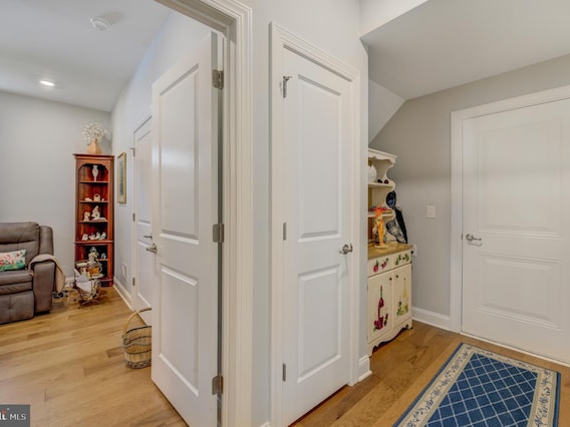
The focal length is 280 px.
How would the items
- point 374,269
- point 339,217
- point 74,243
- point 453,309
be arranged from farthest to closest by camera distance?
point 74,243 → point 453,309 → point 374,269 → point 339,217

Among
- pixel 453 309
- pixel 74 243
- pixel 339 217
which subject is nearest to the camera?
pixel 339 217

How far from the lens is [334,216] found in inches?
68.5

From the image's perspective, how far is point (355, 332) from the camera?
1857 mm

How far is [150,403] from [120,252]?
2.60m

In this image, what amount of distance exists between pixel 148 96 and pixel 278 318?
250 cm

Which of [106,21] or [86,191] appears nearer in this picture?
[106,21]

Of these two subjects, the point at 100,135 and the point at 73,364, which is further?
the point at 100,135

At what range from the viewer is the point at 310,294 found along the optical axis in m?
1.59

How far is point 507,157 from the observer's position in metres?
2.36

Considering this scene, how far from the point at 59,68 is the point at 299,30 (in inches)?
121

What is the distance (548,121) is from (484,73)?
63cm

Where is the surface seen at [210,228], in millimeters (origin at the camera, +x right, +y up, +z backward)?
(-356, -69, -1307)

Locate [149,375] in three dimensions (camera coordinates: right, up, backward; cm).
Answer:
(-98, -116, -197)

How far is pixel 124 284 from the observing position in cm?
353

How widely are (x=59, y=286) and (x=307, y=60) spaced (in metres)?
3.64

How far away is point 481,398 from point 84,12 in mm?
3948

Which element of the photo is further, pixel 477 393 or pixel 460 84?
pixel 460 84

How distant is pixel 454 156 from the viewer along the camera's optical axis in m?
2.64

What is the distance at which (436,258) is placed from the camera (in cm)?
280

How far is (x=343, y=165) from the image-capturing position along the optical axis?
5.89 feet

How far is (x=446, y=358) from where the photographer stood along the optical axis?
2187 mm

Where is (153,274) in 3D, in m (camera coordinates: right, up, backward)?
(-0.89, -0.41, -1.85)
